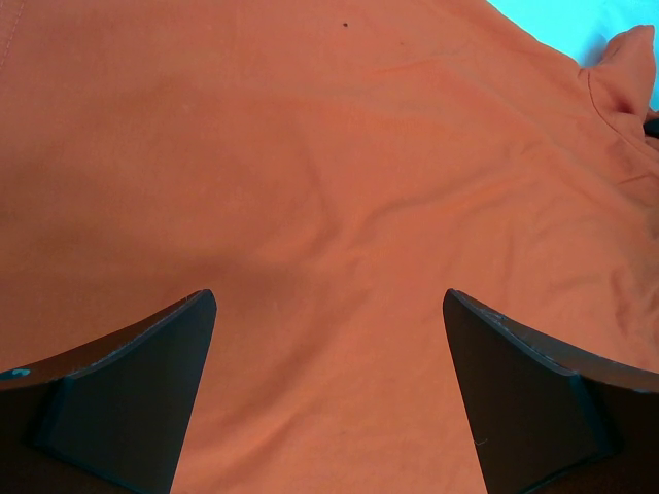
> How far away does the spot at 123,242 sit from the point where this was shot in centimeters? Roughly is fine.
18 centimetres
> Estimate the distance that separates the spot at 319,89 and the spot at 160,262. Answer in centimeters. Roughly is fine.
13 centimetres
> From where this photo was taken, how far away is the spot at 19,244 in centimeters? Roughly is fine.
16 centimetres
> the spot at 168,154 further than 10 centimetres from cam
yes
